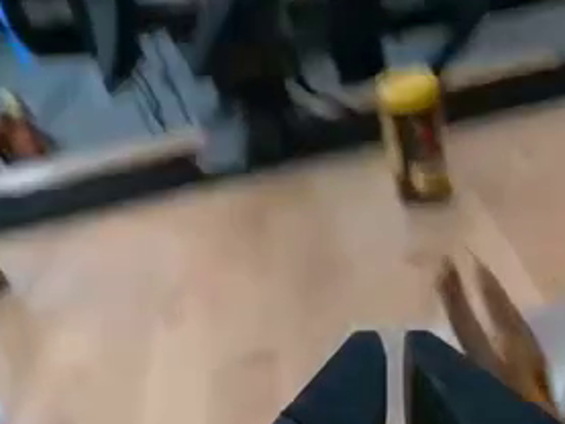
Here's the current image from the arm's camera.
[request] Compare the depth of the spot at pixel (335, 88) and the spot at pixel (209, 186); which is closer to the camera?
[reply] The spot at pixel (209, 186).
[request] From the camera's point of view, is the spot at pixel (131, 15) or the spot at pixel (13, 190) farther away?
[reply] The spot at pixel (13, 190).
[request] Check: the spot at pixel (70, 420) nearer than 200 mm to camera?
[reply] No.
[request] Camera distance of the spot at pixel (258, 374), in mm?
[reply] 444 mm.
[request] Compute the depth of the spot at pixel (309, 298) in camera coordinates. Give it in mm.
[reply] 503 mm.
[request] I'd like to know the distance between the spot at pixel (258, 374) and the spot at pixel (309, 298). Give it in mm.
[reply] 82 mm.
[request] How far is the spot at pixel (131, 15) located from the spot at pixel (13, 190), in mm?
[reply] 497 mm.
